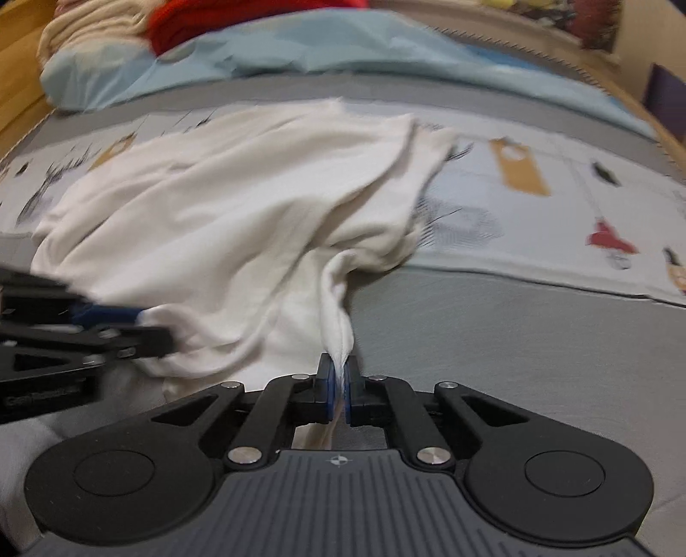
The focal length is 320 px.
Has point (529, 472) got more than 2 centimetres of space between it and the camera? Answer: Yes
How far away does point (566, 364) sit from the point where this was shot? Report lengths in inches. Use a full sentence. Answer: Looking through the camera, point (566, 364) is about 7.7 inches away.
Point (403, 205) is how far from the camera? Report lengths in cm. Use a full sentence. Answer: The estimated depth of point (403, 205) from the camera is 25.9 centimetres.
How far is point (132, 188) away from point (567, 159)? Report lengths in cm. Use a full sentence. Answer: Taking depth into account, point (132, 188) and point (567, 159) are 55.4 centimetres apart.
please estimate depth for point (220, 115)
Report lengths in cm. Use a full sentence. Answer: From the lens, point (220, 115) is about 44.7 centimetres away.
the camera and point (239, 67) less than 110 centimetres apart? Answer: Yes
